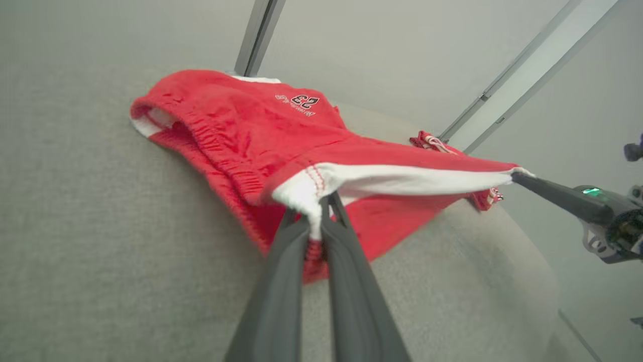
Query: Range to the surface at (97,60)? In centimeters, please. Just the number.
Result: 25.5
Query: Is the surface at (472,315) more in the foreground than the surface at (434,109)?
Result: Yes.
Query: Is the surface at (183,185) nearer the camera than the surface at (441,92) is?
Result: Yes.
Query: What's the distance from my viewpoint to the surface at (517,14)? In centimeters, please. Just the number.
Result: 82.5
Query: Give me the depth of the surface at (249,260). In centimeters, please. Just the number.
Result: 17.4
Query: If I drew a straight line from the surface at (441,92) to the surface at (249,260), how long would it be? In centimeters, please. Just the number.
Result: 103.8
